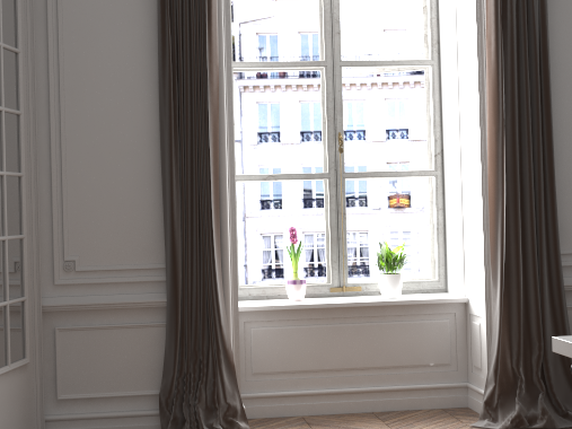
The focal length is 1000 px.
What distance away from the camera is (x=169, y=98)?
18.4ft

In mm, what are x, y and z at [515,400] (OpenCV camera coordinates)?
(1314, 1065, 5814)

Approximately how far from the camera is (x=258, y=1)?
9.37m

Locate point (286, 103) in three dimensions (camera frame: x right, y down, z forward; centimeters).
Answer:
(0, -105, 942)

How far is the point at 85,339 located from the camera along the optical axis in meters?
5.64

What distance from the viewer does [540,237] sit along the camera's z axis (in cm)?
589

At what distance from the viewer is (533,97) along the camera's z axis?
5.93m

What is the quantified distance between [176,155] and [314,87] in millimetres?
3994

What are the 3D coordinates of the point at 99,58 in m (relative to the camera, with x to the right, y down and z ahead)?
(-1.07, -0.90, 5.66)

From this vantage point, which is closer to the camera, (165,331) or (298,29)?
(165,331)

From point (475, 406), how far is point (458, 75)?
81.4 inches

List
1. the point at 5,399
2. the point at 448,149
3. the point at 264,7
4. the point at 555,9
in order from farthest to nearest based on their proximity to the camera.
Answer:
the point at 264,7 → the point at 448,149 → the point at 555,9 → the point at 5,399

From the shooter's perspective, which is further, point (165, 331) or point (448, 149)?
point (448, 149)

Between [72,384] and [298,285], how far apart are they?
1532mm

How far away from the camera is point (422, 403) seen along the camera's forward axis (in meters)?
6.30

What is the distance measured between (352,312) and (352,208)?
332 centimetres

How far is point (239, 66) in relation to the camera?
21.1 ft

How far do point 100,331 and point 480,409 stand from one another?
233 centimetres

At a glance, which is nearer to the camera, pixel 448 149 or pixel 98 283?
pixel 98 283

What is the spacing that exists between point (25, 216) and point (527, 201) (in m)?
2.88

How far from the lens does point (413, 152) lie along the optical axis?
9484 millimetres

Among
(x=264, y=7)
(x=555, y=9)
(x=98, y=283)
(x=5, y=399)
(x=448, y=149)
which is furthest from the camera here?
(x=264, y=7)

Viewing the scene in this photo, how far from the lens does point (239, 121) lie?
933 centimetres
